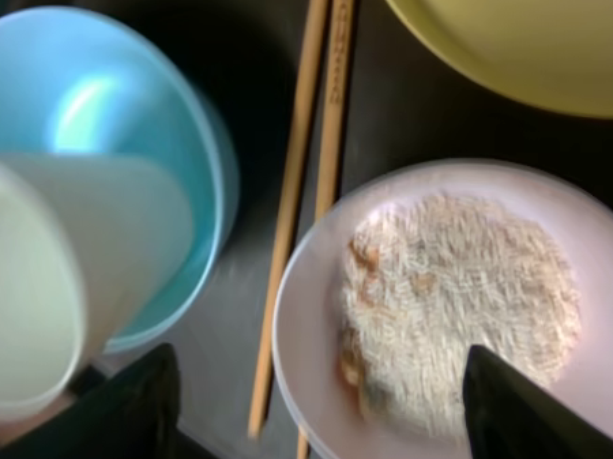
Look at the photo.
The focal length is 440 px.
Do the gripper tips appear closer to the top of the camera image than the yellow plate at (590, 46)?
No.
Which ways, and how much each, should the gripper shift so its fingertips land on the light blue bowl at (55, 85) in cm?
10.5 cm to the left, 4.8 cm up and 11.0 cm forward in the hand's frame.
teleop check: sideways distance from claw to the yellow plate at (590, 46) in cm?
9.5 cm to the right or so.
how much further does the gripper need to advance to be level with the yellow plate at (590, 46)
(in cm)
About 9.3 cm, forward only.
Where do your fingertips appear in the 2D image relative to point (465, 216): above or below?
The fingertips appear below point (465, 216) in the 2D image.
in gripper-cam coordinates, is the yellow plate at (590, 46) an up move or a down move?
The gripper should go up.
